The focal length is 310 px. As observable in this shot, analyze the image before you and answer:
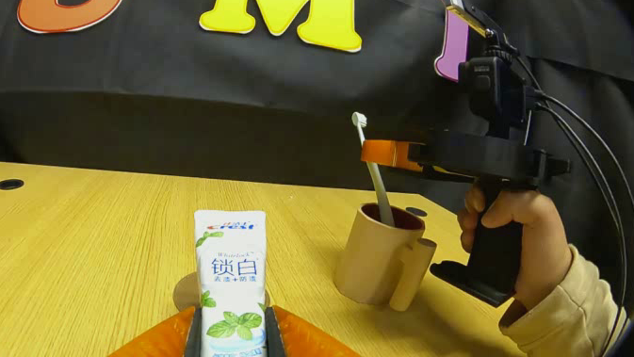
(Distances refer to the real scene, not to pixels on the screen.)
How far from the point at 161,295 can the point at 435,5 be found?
879 millimetres

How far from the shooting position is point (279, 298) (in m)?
0.266

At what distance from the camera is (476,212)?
0.232 meters

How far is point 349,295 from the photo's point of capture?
0.291 meters

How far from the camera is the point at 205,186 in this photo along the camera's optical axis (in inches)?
20.48

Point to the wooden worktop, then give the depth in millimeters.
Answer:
[13,268], 159 millimeters

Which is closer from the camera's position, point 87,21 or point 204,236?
point 204,236

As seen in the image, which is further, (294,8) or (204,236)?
(294,8)

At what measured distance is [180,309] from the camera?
209 millimetres

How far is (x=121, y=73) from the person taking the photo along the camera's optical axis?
426mm

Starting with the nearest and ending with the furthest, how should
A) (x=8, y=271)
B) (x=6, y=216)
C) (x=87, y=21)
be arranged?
(x=8, y=271) → (x=6, y=216) → (x=87, y=21)

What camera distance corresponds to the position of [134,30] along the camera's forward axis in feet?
1.366

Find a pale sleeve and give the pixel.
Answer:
[564, 325]

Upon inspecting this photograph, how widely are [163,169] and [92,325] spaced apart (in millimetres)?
421

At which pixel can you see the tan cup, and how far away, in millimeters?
(376, 254), 272 millimeters

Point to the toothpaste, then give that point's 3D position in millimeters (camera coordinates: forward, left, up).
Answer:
[230, 306], at (119, 36, -65)

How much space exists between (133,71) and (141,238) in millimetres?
358

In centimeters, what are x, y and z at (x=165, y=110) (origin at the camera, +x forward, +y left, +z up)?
(48.4, 26.7, 14.5)

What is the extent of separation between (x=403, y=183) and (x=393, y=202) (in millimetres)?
116

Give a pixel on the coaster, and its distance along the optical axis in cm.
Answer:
(186, 289), 23.4 cm

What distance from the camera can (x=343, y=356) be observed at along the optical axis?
0.098 m

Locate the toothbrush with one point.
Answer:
[374, 170]

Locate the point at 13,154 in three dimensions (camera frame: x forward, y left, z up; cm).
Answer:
(36.9, 58.9, 6.7)
